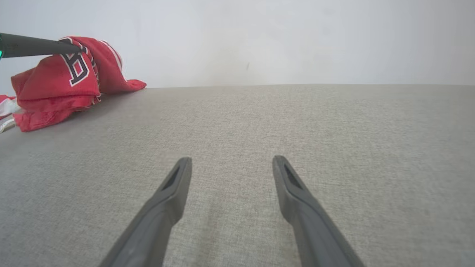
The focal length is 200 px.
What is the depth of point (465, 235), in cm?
11.7
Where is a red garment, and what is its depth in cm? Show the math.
Pixel: (58, 88)
Endpoints: (18, 98), (119, 56)
Size in the image = √((119 − 18)² + (98 − 56)²) = 109 px
Real size ≈ 15.2 cm
Distance from the camera = focal length × real size / size in the image = 200 × 15.2 / 109 = 27.9 cm
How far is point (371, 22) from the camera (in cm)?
40.8
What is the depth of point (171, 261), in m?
0.13
